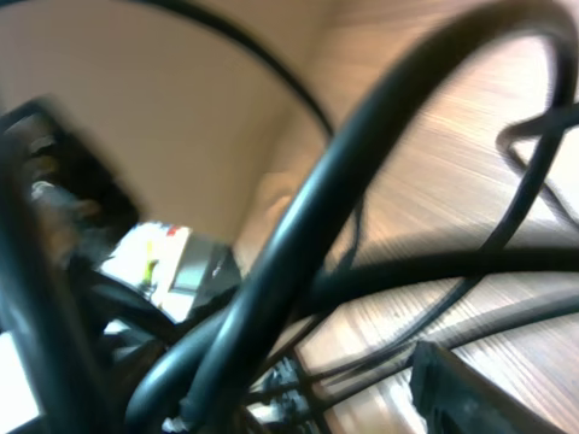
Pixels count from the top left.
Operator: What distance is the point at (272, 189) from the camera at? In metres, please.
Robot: 0.801 m.
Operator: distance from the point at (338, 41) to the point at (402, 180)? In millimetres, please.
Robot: 367 mm.
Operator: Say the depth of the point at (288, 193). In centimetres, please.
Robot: 72.3 cm.
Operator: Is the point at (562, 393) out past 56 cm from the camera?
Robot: No.
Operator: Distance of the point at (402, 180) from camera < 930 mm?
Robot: Yes.
